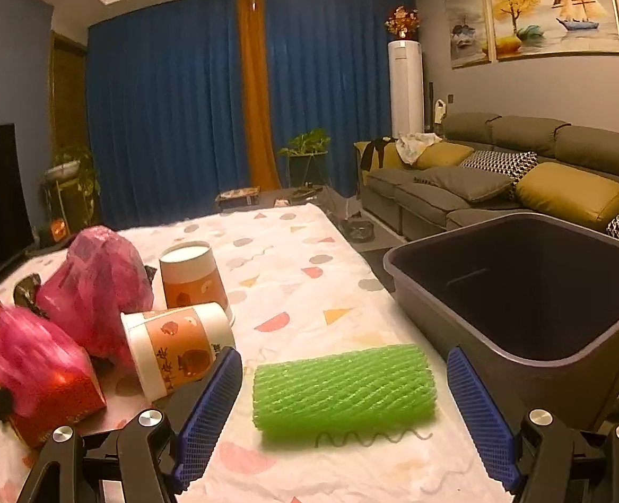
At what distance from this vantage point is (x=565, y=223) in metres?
0.297

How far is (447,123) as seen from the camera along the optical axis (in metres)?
2.686

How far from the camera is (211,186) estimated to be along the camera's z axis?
3.266m

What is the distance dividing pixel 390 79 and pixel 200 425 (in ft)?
11.960

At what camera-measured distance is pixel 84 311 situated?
222mm

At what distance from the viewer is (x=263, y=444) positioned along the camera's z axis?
18.5 cm

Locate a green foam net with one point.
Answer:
[345, 391]

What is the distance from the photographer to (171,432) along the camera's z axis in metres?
0.069

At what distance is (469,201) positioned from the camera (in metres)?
1.601

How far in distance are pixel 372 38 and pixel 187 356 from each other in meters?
3.768

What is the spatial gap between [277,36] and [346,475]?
3621mm

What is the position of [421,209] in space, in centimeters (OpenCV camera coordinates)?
(64.1, -24.9, 180.9)

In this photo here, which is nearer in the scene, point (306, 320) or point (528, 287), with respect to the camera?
point (306, 320)

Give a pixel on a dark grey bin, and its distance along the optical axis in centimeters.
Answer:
(530, 294), 35.6 centimeters

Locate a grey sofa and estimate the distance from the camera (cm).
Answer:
(603, 149), 113.7 cm

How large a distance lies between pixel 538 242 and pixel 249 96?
3244 mm

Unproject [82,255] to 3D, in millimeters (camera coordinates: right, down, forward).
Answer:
(-182, 0, 216)

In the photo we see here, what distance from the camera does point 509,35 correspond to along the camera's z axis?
69.94 inches

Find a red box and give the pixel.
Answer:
(61, 394)

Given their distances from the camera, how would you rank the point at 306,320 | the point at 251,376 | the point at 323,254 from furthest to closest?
the point at 323,254, the point at 306,320, the point at 251,376

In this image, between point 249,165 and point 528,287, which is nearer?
point 528,287
